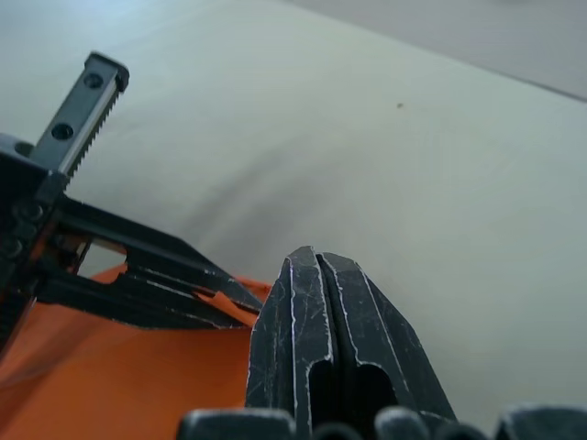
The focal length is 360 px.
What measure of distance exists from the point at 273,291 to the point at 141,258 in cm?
5.9

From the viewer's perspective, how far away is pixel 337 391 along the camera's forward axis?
6.0 centimetres

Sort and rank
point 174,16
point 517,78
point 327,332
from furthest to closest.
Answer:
point 174,16 → point 517,78 → point 327,332

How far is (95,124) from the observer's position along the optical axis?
0.365ft

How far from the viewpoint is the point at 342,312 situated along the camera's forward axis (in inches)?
2.65

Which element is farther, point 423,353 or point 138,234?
point 138,234

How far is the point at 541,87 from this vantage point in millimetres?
232

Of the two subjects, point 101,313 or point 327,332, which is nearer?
point 327,332

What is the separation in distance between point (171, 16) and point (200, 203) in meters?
0.261

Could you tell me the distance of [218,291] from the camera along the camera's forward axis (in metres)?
0.119

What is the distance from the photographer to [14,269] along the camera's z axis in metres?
0.097

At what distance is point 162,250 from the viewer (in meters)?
0.117

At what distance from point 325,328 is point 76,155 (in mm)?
89

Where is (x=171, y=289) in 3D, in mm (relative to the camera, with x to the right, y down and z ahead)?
(-40, 24, 118)

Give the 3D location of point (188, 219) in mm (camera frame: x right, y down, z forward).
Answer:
(-52, 1, 177)

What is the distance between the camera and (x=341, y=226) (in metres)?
0.165

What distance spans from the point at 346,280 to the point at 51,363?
0.392 feet

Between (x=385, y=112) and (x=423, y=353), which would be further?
(x=385, y=112)

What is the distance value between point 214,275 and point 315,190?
0.080 meters

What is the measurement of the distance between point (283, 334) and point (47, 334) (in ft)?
0.381

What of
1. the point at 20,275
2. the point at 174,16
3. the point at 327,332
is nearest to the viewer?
the point at 327,332

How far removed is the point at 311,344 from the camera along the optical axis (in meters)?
0.060

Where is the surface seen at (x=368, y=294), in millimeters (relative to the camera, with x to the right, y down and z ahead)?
(15, 16, 73)
